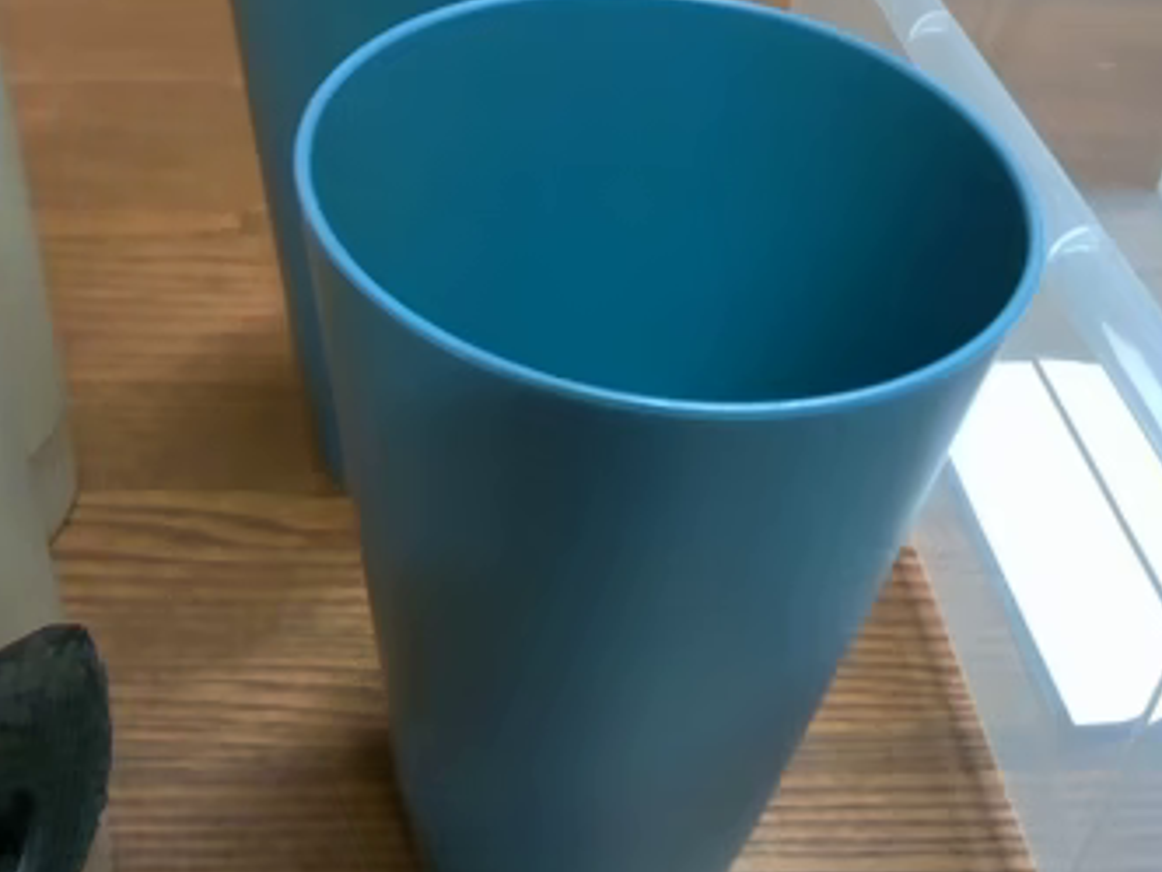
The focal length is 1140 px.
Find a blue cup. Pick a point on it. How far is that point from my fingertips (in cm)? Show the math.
Where the fingertips would meet: pixel (662, 686), depth ≈ 9.5 cm
Blue cup: pixel (673, 229), depth ≈ 19.8 cm
Forward = object depth - fingertip depth = 19.8 - 9.5 = 10.3 cm
Right of the fingertips ≈ 0.1 cm
Down from the fingertips ≈ -4.3 cm
Distance = √(forward² + right² + down²) = √(10.3² + 0.1² + (-4.3)²) = 11.2 cm
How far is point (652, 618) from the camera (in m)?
0.135
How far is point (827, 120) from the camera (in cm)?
18.2
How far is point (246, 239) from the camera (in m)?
0.374
